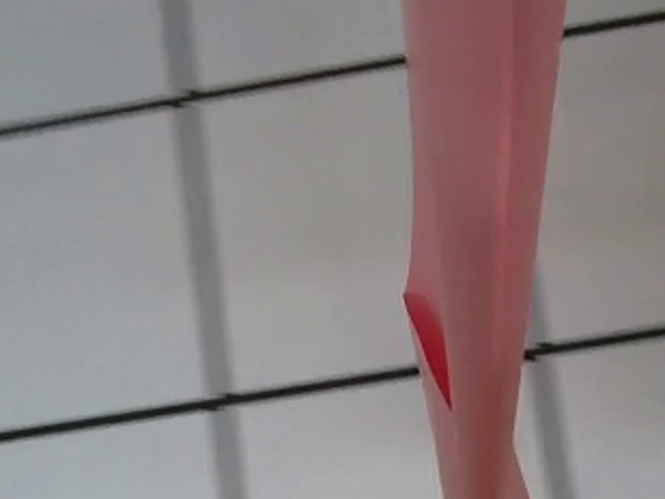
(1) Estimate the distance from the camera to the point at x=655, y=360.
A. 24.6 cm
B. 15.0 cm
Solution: A
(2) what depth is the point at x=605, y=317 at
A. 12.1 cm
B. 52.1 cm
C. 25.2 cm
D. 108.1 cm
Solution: C
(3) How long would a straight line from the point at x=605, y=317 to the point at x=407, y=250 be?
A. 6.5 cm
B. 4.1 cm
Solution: A
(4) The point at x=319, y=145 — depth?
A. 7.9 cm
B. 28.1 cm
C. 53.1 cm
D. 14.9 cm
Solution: B
